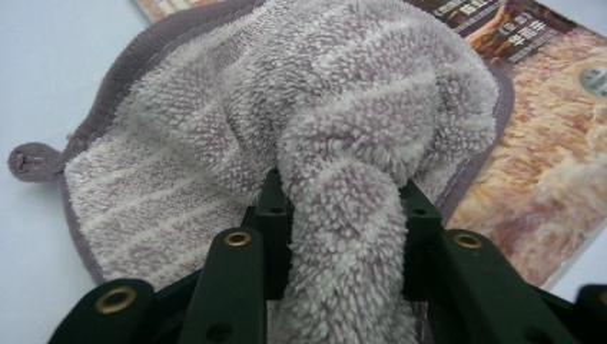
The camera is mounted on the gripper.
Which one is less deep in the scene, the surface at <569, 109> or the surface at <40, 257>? the surface at <40, 257>
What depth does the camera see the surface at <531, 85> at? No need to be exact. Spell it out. sixteen centimetres
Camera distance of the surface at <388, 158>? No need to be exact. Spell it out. eight centimetres
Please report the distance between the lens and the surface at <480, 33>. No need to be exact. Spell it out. eighteen centimetres
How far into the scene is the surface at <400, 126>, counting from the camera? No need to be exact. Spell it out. nine centimetres
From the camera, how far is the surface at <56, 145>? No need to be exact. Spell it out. fourteen centimetres
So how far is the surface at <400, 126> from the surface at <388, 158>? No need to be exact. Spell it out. one centimetre
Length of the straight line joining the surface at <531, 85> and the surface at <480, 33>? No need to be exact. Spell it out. four centimetres
